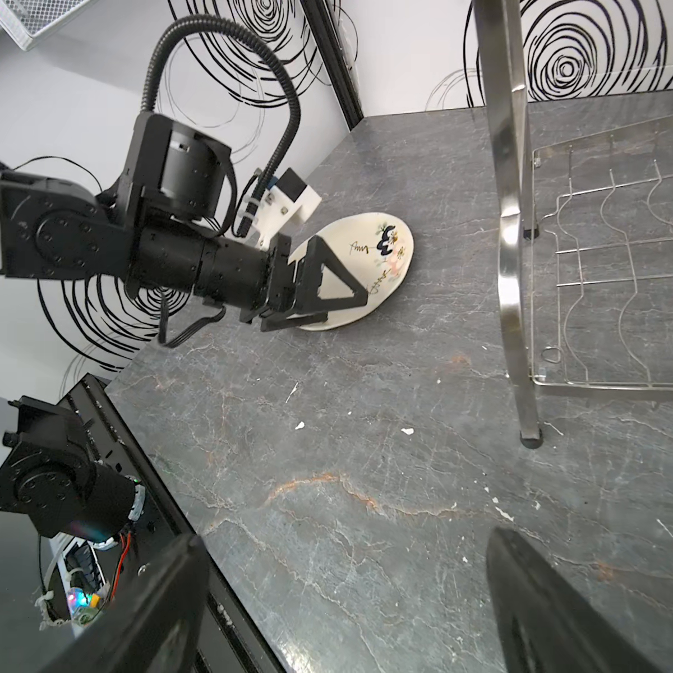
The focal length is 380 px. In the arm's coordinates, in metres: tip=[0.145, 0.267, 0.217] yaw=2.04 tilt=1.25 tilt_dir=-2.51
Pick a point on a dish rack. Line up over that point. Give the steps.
Dish rack: at (508, 234)
Where the gripper would land: (488, 641)
Offset right in the picture: about 0.080 m
Offset up in the picture: about 0.161 m
Picture right, in the arm's axes = (cos(yaw), sin(yaw)) = (cos(2.04), sin(2.04)) = (-0.452, 0.892)
Picture up, in the arm's axes = (-sin(yaw), cos(yaw)) = (-0.892, -0.452)
Move = offset right * picture right + offset up * picture up = 0.080 * (-0.452, 0.892) + 0.161 * (-0.892, -0.452) = (-0.180, -0.001) m
New position = tip + move = (0.145, 0.267) + (-0.180, -0.001) = (-0.035, 0.266) m
Distance to move = sqrt((-0.180)^2 + (-0.001)^2) = 0.180 m
Lined up before moving (within 0.02 m)? 0.180 >= 0.02, so no
